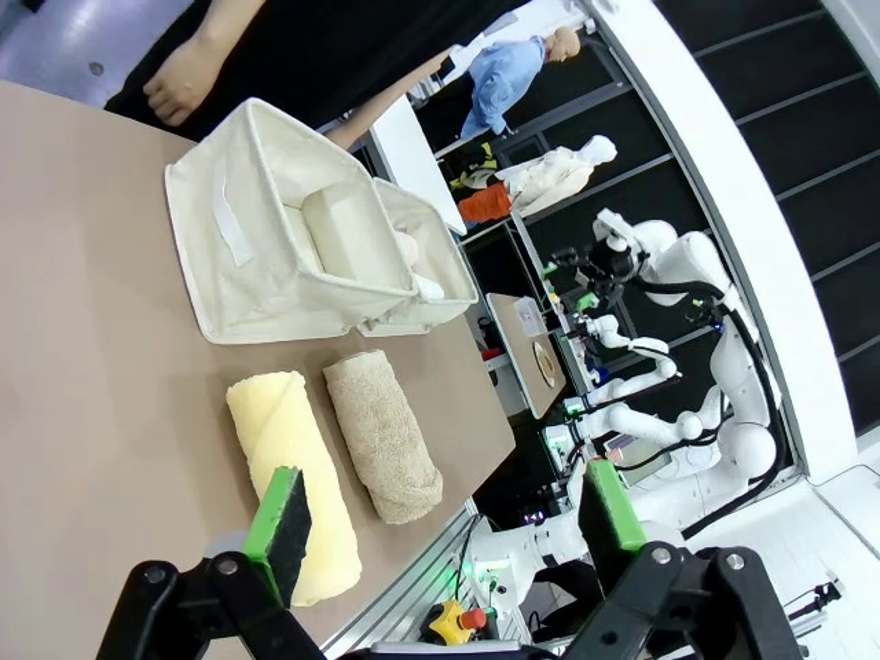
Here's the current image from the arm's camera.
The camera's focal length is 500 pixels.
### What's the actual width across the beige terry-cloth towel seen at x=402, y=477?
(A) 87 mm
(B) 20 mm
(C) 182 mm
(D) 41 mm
A

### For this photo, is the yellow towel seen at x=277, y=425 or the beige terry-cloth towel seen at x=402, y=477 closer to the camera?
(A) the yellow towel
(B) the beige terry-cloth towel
A

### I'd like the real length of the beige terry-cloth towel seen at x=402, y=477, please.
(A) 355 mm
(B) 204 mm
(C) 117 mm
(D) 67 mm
B

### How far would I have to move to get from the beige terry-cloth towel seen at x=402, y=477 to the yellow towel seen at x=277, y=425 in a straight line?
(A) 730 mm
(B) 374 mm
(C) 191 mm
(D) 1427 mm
C

